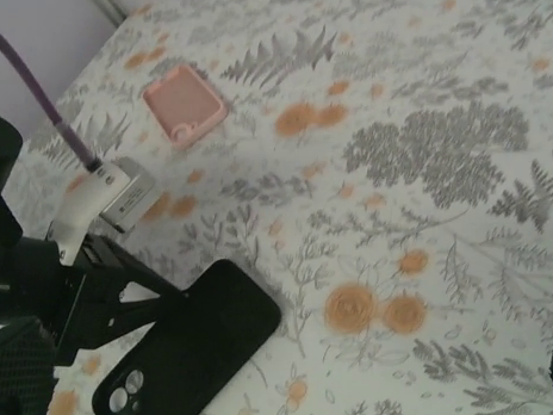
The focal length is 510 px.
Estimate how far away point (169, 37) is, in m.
0.773
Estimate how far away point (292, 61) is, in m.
0.590
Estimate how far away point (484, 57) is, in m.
0.462
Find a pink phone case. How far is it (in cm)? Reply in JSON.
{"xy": [180, 95], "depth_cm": 64.2}
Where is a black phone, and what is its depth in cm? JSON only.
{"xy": [159, 388], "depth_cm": 38.8}
